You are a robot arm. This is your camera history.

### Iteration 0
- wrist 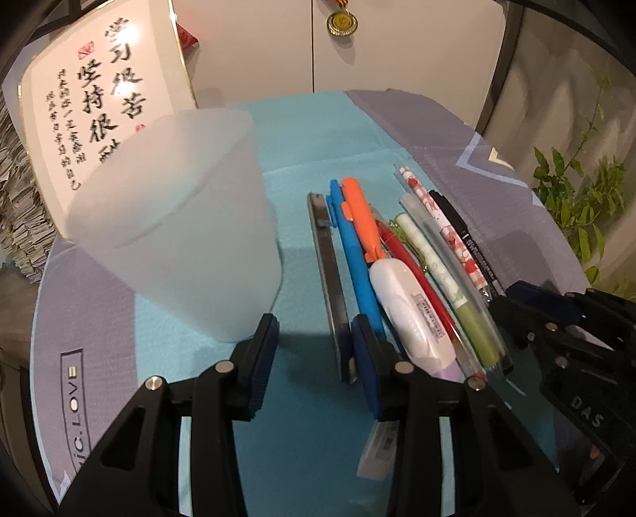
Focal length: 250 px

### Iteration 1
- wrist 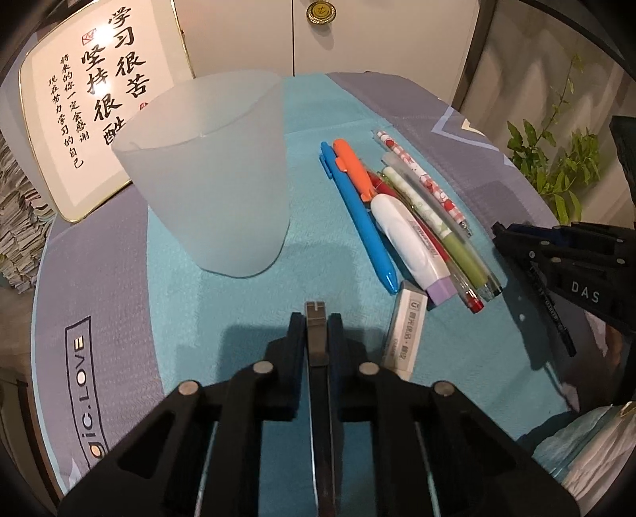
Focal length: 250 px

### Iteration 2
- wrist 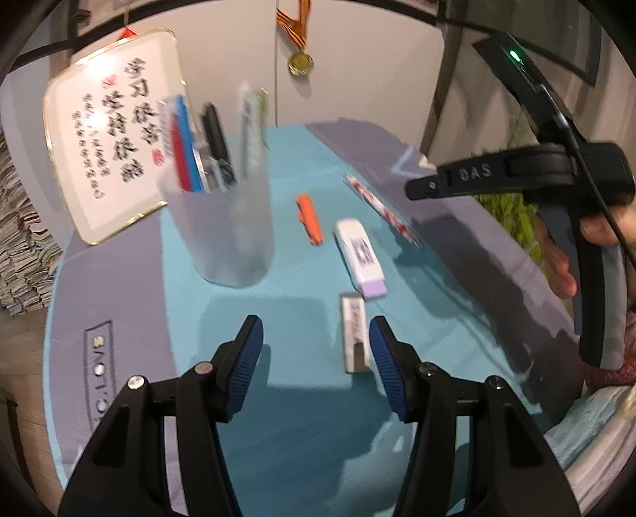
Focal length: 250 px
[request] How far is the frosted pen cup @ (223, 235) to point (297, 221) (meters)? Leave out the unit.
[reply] 0.109
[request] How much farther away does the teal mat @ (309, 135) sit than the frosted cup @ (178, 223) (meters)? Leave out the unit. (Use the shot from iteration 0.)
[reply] 0.178
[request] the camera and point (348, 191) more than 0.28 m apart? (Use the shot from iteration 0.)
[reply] No.
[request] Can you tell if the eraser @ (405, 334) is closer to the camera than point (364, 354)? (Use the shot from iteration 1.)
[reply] No.
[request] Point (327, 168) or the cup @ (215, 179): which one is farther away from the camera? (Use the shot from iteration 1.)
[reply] point (327, 168)
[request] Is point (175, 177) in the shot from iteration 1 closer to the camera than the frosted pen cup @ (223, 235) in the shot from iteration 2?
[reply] Yes.
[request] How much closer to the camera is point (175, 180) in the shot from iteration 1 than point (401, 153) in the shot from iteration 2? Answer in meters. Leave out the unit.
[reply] 0.293
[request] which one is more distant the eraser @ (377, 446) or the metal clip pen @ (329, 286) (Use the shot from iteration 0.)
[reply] metal clip pen
